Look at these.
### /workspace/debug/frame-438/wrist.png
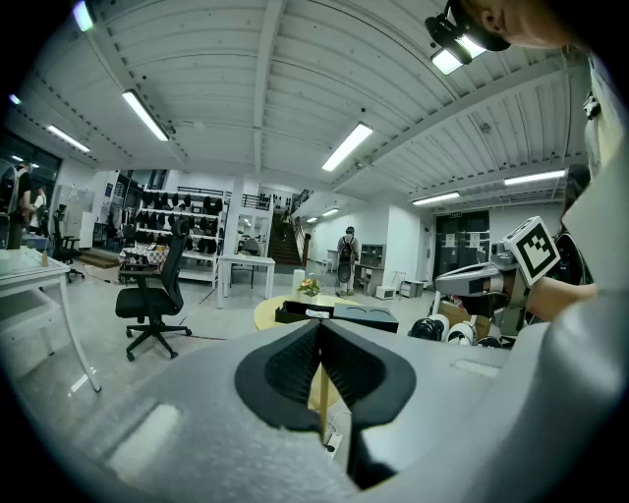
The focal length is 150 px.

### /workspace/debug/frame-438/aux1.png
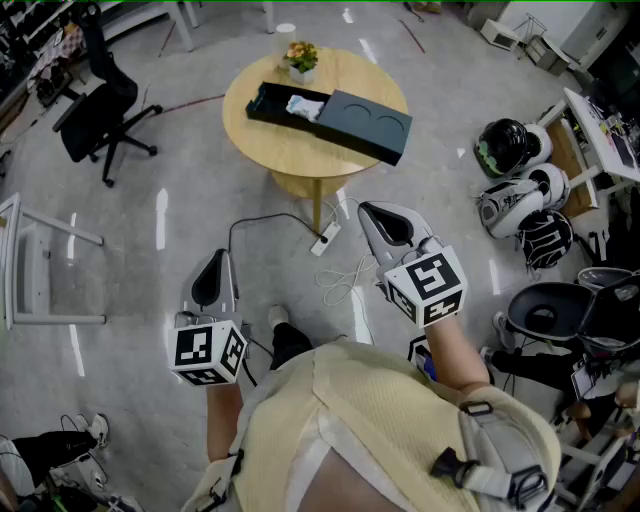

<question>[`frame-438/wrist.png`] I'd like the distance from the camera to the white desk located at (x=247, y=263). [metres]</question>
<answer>1.98 m.</answer>
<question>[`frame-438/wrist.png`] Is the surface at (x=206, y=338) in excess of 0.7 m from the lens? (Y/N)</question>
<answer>Y.</answer>
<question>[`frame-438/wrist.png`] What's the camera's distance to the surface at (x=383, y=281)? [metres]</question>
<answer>3.56 m.</answer>
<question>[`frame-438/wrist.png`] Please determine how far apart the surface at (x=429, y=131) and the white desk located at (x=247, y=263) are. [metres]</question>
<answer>3.08 m.</answer>
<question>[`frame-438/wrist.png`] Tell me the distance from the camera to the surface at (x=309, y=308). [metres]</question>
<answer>0.64 m.</answer>
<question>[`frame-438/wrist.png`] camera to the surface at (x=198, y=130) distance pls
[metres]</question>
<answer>1.79 m.</answer>
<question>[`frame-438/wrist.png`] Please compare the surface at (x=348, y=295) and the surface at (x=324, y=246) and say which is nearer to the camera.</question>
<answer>The surface at (x=348, y=295).</answer>
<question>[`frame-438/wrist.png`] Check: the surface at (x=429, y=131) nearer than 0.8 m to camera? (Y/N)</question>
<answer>N.</answer>
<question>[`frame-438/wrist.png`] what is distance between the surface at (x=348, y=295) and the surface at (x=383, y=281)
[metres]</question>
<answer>1.04 m.</answer>
